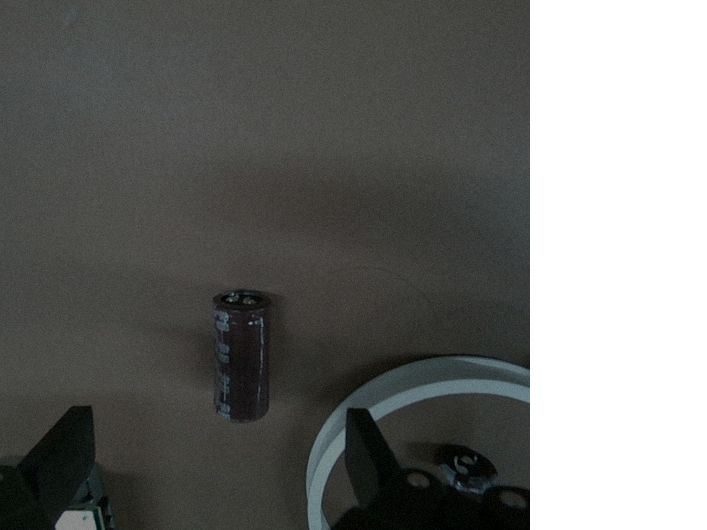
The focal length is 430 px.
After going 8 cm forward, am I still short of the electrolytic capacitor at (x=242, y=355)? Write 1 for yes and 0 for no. 0
